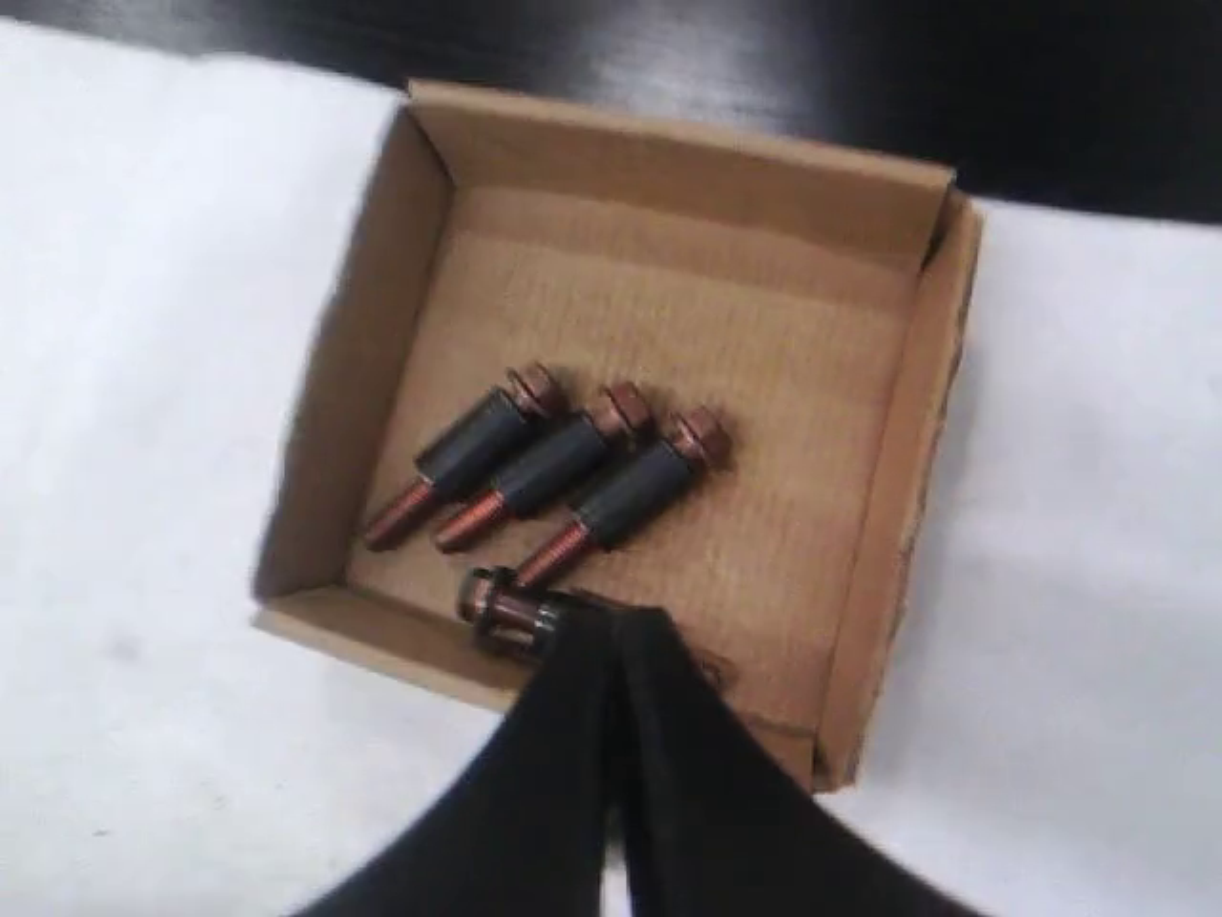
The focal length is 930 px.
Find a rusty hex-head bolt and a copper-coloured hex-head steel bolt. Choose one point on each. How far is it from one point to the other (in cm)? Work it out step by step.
Rusty hex-head bolt: pixel (663, 472), depth ≈ 25.8 cm
Copper-coloured hex-head steel bolt: pixel (506, 419), depth ≈ 26.8 cm
Offset across the image ≈ 4.7 cm
Depth offset = 26.8 − 25.8 = 1.0 cm
Straight-line distance = √(offset across the image² + depth offset²) = √(4.7² + 1.0²) = 4.8 cm
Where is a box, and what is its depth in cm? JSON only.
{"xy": [778, 281], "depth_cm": 27.7}
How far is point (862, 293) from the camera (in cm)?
27.2
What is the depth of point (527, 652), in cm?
26.3
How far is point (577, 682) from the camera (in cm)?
9.5
